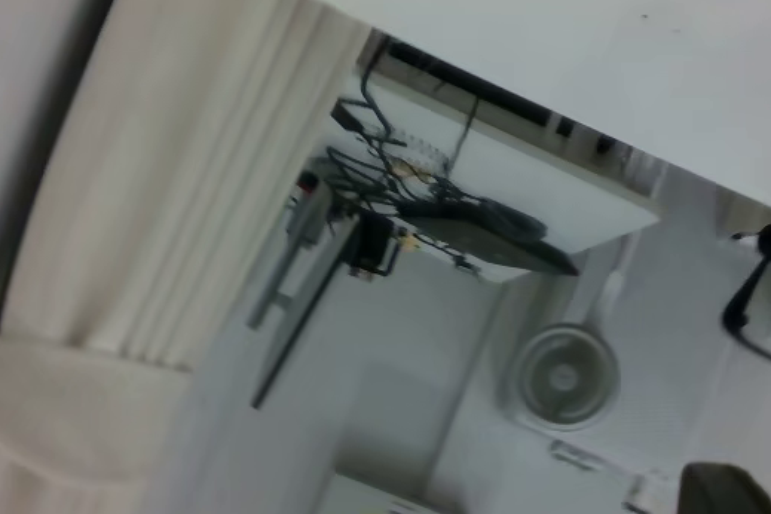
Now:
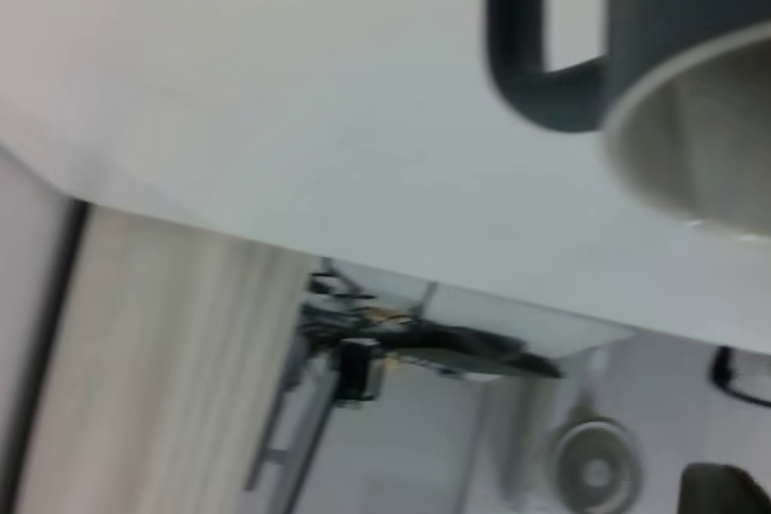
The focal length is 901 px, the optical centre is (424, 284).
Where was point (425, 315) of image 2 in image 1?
[451, 177]
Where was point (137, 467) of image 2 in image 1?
[154, 201]
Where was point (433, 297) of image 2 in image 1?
[462, 153]
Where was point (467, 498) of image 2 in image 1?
[460, 399]
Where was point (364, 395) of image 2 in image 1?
[377, 269]
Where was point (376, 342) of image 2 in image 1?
[397, 211]
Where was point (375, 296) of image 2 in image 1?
[404, 143]
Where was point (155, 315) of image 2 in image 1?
[194, 51]
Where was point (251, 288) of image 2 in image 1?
[293, 52]
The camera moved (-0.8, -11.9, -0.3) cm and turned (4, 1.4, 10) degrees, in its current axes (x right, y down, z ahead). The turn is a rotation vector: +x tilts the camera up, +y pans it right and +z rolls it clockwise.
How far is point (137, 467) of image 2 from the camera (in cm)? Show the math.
Same point in image 1: (154, 201)
Lens distortion: small
Corrected for the turn = (154, 201) rotated by (-4, -1.4, -10) degrees = (126, 314)
Shift in y = 314 - 467 = -153 px
Pixels from centre = 314 - 284 = 30 px
Depth = (focal length * move down - pixels from centre * move ahead) / shift = (901 * (-11.9) - 30 * (-0.3)) / (-153) = (-10721.9 - (-9)) / (-153) = -10712.9 / (-153) = 70.0 cm
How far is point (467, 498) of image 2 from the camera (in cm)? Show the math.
Same point in image 1: (460, 399)
Lens distortion: small
Corrected for the turn = (460, 399) rotated by (-4, -1.4, -10) degrees = (463, 457)
Shift in y = 457 - 498 = -41 px
Pixels from centre = 457 - 284 = 173 px
Depth = (focal length * move down - pixels from centre * move ahead) / shift = (901 * (-11.9) - 173 * (-0.3)) / (-41) = (-10721.9 - (-51.9)) / (-41) = -10670 / (-41) = 260.2 cm
